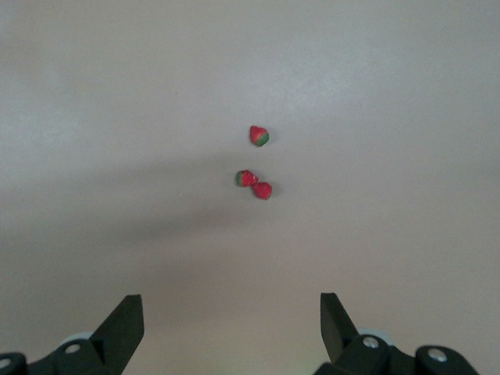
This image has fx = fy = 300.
**The strawberry seen at <259, 136> — how much sideways and how much up or down to line up (mm)?**
right by 28 and up by 108

**Along the gripper's pointing direction, how far is the fingertip plane from the strawberry seen at <259, 136> (mm)? Number only.**
382

